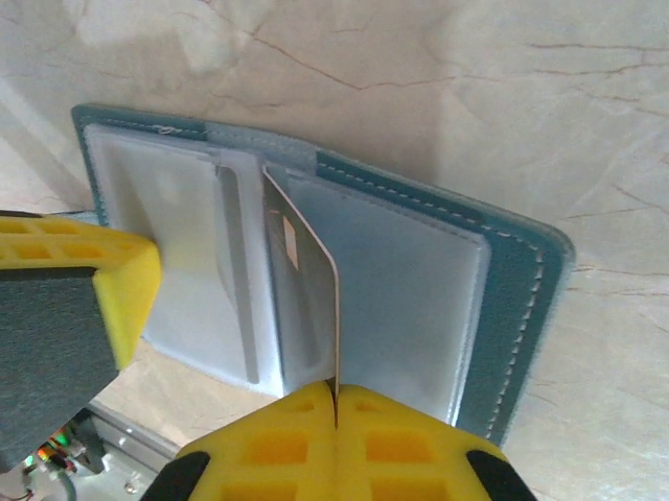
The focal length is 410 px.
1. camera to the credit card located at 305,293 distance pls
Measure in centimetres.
about 12 centimetres
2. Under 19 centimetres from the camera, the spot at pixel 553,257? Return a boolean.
true
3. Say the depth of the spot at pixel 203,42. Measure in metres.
about 0.11 metres
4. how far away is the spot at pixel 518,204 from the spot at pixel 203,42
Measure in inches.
about 4 inches
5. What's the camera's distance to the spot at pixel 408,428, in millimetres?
about 70 millimetres
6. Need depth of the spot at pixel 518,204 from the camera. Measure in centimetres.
about 9 centimetres
